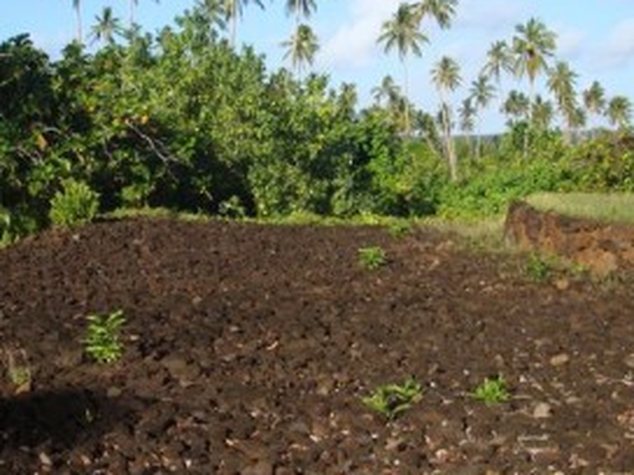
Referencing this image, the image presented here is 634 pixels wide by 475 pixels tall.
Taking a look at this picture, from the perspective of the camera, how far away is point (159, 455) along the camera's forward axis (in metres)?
4.80

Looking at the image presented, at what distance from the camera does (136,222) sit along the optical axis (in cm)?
1284

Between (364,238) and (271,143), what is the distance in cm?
546

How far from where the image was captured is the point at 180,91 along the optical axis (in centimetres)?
1810

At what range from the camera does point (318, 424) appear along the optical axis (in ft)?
17.7

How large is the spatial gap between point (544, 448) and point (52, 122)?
441 inches

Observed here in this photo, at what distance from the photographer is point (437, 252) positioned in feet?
38.7

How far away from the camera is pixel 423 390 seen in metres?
6.04

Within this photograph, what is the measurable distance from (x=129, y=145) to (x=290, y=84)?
179 inches

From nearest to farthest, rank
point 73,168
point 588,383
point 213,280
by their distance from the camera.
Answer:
1. point 588,383
2. point 213,280
3. point 73,168

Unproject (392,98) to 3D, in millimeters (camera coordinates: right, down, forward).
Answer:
(5228, -9809, 73628)

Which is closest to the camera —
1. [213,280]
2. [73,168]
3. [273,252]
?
[213,280]

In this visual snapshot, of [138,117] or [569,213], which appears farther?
[138,117]

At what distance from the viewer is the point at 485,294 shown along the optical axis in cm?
910

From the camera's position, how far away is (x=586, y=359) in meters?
6.92

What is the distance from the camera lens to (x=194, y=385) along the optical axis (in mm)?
5869

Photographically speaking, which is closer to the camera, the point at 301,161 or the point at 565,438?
the point at 565,438

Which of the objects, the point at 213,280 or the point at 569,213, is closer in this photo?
the point at 213,280

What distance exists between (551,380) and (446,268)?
417 centimetres

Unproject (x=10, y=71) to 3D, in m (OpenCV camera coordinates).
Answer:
(-4.40, -2.41, 14.31)

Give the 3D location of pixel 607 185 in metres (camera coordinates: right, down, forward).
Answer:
(5.90, -1.09, 22.08)

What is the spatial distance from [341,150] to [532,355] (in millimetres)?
13361

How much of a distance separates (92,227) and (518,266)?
4985mm
